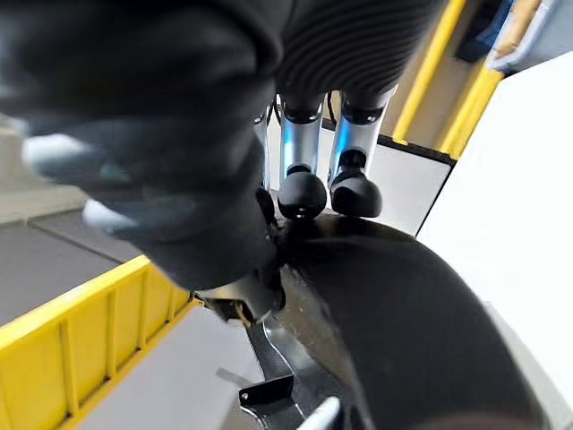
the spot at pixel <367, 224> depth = 10.7cm
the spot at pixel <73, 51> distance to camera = 4.2cm
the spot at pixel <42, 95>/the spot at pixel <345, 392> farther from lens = the spot at pixel <345, 392>
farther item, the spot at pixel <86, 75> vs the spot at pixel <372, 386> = the spot at pixel <372, 386>
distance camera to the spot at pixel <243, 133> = 6.4cm
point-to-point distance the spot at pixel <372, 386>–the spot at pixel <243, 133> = 8.2cm
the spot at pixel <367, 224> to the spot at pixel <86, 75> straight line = 9.5cm
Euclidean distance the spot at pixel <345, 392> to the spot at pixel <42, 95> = 10.4cm
